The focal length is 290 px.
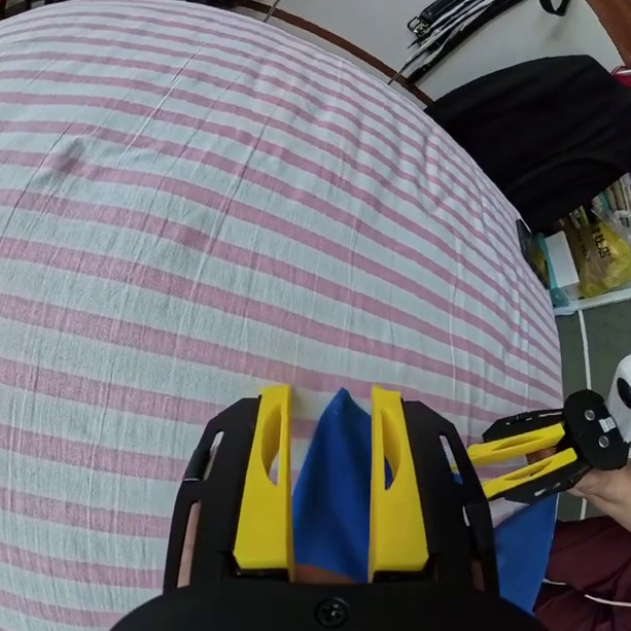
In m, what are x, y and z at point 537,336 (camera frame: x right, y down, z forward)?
(0.412, 0.015, 0.449)

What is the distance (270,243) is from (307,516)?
0.202m

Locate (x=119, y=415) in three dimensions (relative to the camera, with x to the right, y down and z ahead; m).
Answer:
(-0.118, 0.052, 0.143)

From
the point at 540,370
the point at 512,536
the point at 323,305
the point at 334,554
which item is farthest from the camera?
the point at 540,370

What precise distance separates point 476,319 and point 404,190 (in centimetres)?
18.0

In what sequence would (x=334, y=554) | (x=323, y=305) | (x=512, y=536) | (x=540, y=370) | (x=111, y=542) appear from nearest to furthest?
(x=111, y=542) → (x=334, y=554) → (x=323, y=305) → (x=512, y=536) → (x=540, y=370)

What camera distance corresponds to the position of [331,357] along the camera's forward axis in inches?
8.89

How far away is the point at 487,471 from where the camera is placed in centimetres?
26.3

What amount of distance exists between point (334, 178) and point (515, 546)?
0.557 metres

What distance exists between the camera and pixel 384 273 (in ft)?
0.912

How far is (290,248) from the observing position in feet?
0.766

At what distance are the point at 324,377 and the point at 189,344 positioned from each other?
0.102 meters

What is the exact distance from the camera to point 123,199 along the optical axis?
0.582ft

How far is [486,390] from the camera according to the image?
316 millimetres

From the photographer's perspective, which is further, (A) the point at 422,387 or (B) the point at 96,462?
(A) the point at 422,387

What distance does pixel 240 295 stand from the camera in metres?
0.202

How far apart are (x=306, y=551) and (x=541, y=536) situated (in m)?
0.516

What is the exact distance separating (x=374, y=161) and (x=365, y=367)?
238 millimetres

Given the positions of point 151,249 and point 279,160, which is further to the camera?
point 279,160

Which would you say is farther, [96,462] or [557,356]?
[557,356]

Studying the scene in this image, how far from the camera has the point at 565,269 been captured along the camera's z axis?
1430 millimetres

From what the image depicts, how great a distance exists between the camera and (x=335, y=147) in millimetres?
291

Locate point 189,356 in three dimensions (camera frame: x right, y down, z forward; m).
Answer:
(-0.080, 0.023, 0.174)
